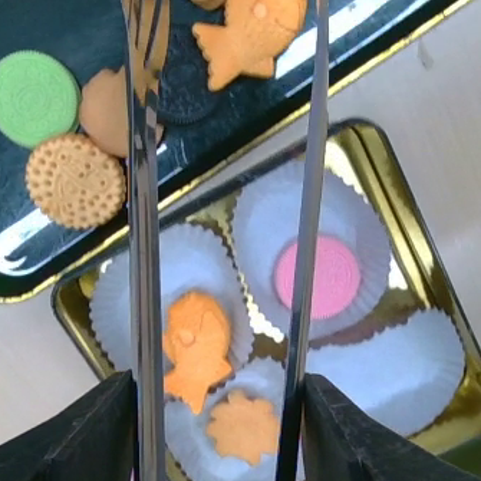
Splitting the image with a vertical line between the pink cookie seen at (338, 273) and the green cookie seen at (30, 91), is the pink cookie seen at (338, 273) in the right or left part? right
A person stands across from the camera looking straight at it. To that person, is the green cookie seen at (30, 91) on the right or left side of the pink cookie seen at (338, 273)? right
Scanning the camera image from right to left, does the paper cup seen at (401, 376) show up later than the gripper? no
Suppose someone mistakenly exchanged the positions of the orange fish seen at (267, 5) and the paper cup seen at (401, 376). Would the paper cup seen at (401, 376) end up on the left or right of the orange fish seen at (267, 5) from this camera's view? left
